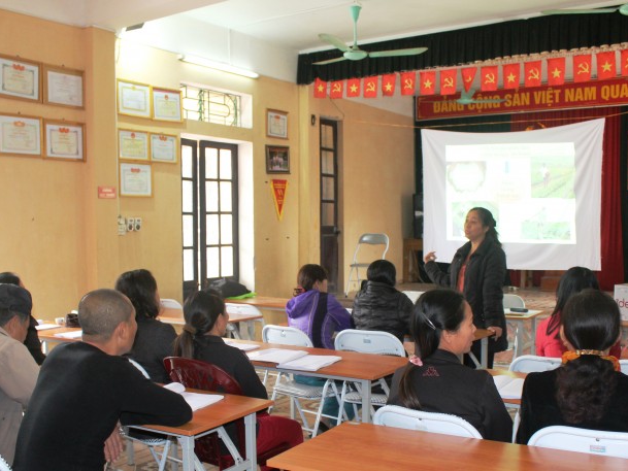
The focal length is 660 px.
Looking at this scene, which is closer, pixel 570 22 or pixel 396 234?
pixel 570 22

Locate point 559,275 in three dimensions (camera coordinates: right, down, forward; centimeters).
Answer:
(399, 65, 1065)

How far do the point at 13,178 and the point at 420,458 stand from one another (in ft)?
14.7

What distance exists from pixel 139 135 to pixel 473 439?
5.09m

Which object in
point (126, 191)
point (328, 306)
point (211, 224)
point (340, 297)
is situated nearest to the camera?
point (328, 306)

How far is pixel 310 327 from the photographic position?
4005 millimetres

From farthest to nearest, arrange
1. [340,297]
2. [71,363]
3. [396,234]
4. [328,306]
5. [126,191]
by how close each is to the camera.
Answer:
1. [396,234]
2. [340,297]
3. [126,191]
4. [328,306]
5. [71,363]

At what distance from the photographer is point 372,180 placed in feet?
32.9

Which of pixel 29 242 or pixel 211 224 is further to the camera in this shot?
pixel 211 224

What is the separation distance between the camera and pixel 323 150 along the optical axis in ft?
29.4

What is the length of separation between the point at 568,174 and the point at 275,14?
3.66 meters

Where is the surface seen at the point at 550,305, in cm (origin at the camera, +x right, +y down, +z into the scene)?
(317, 94, 880)

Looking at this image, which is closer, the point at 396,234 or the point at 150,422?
the point at 150,422

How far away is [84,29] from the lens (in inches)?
221

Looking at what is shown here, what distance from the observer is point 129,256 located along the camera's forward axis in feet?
20.3

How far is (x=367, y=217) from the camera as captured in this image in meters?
9.89

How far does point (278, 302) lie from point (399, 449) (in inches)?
175

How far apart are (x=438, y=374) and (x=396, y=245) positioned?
890 cm

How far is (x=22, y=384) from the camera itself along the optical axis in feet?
7.49

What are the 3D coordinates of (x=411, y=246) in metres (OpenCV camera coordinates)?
(1.63, 0.19, 10.93)

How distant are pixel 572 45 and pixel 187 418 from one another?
17.7 ft

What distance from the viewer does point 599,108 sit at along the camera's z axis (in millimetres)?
10059

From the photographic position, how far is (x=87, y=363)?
1883 millimetres
